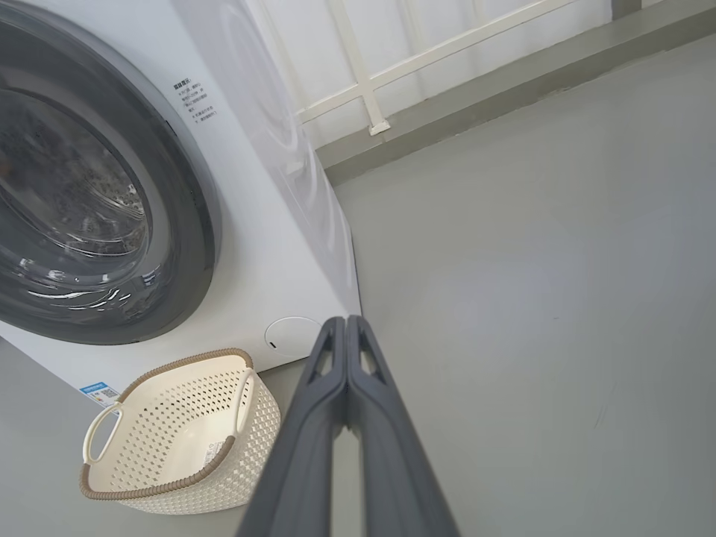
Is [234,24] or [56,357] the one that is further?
[56,357]

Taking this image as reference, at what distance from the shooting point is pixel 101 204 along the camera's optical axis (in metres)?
0.447

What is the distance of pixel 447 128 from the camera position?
1108 millimetres

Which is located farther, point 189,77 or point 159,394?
point 159,394

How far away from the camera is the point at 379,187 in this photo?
106.2cm

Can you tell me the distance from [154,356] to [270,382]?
0.204m

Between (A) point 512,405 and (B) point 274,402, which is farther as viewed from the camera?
(B) point 274,402

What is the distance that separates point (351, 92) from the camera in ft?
3.469

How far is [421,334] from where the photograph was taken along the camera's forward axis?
60.0 cm

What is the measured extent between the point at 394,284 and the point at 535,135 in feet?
1.856

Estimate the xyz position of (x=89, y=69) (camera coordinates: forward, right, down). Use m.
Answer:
(0.311, -0.245, -0.182)

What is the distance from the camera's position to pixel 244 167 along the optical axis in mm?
420

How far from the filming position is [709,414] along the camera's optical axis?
37.5 cm

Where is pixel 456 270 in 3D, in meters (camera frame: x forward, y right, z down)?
(0.682, 0.177, 0.003)

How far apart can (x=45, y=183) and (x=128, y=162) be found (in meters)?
0.147

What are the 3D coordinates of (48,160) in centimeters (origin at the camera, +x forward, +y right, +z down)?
(40.3, -36.8, -12.9)

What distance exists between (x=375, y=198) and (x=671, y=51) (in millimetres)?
883

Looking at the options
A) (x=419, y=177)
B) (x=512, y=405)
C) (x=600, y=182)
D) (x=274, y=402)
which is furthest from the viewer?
(x=419, y=177)

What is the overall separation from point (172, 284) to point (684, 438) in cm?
59.2

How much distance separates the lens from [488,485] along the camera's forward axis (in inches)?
15.95

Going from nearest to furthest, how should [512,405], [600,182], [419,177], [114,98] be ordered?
[114,98]
[512,405]
[600,182]
[419,177]

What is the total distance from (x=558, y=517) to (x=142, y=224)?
0.570 meters

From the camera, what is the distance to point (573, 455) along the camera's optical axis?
0.397m
